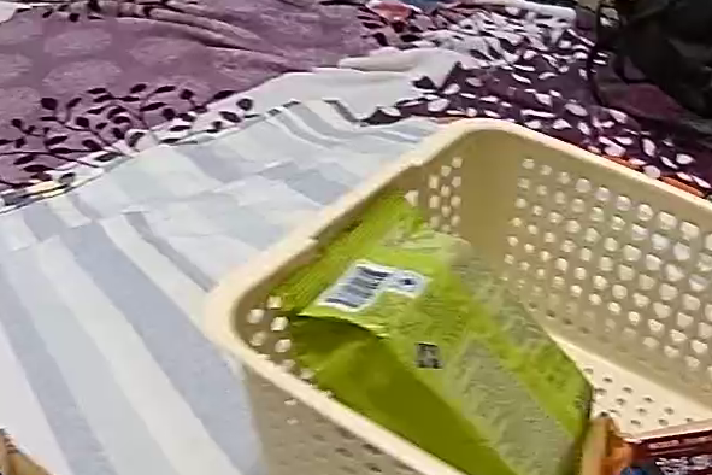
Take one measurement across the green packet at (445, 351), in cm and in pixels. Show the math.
True span ≈ 12.7 cm
Opposite edges: (314, 258), (579, 448)
Apparent span = √((579 - 314)² + (448 - 258)²) = 326 px
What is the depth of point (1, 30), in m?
1.03
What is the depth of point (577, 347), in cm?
36.5
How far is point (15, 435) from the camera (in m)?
0.34
